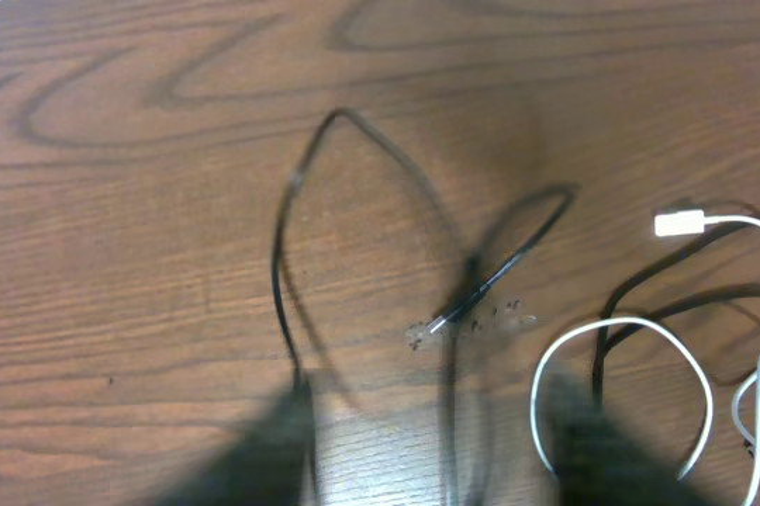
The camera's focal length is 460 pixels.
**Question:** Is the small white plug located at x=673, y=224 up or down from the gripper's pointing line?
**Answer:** It's down.

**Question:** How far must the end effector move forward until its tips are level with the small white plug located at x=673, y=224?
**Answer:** Close to 19.6 centimetres.

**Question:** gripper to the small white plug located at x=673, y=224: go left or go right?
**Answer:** I'm going with right.

